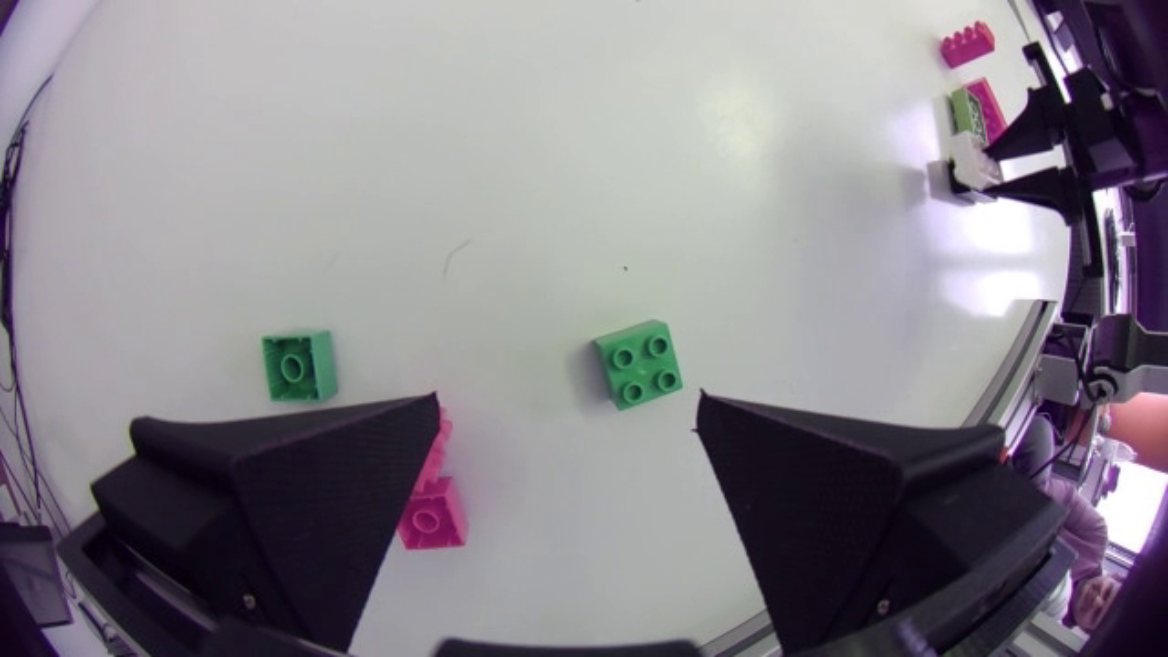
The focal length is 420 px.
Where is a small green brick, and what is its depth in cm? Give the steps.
Pixel: (634, 349)
Edges: (605, 375), (675, 352)
Size in pixels = sqrt((675 - 605)**2 + (375 - 352)**2) = 74 px
True size ~ 3.2 cm
Depth = focal length * true size / size in pixels = 420 * 3.2 / 74 = 18.2 cm
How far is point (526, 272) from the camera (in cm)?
18.9
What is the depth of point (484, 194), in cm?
18.6
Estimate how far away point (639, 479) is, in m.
0.198
